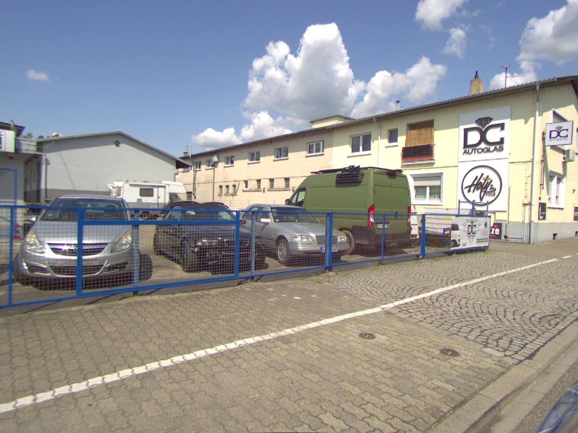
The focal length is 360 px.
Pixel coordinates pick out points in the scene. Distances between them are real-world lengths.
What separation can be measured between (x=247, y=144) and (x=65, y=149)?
1538 cm

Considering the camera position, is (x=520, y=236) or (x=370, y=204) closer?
(x=370, y=204)

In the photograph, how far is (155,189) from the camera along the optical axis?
87.7ft

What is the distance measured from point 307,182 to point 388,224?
323cm

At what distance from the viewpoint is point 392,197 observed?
10.7 metres

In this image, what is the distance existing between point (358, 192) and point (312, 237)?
367cm

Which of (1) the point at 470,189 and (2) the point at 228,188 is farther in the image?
(2) the point at 228,188

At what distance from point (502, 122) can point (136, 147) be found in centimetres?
2867

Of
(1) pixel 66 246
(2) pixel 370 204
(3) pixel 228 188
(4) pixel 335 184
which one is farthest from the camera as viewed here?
(3) pixel 228 188

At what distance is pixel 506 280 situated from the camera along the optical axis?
24.6 ft

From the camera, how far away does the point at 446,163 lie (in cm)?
1997

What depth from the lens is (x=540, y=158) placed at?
653 inches

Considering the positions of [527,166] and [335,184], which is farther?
[527,166]

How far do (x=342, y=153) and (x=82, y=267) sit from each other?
74.7 ft

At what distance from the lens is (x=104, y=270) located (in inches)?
214

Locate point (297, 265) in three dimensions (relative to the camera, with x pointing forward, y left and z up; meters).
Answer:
(8.62, -0.21, -1.14)

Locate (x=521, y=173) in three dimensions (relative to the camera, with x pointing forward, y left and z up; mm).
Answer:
(17181, -11192, 2010)

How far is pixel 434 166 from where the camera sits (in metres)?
20.5

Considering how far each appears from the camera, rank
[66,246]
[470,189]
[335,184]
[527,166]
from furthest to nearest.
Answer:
[470,189] > [527,166] > [335,184] > [66,246]

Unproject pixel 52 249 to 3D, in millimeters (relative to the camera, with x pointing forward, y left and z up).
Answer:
(5179, 3399, -451)

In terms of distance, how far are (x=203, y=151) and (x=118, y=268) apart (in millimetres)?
37094

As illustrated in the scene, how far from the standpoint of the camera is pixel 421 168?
69.2 ft

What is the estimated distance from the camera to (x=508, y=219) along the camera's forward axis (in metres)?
17.6
